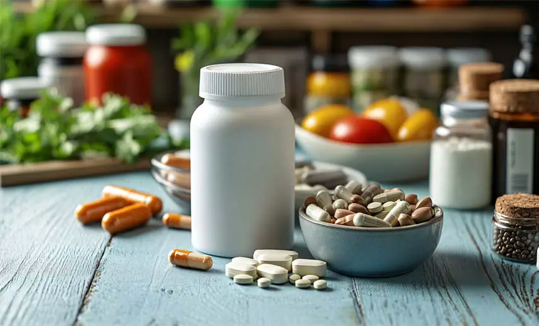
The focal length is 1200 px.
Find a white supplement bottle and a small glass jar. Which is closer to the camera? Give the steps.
White supplement bottle: at (242, 162), depth ≈ 79.2 cm
Small glass jar: at (462, 156), depth ≈ 92.6 cm
Depths: 79.2 < 92.6
Closer to the camera: white supplement bottle
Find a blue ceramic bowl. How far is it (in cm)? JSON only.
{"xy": [371, 245], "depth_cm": 76.1}
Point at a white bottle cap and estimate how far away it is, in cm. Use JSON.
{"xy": [241, 81], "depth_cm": 78.3}
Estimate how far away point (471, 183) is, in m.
0.93
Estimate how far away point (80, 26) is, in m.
1.33
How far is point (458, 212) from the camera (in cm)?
93.7
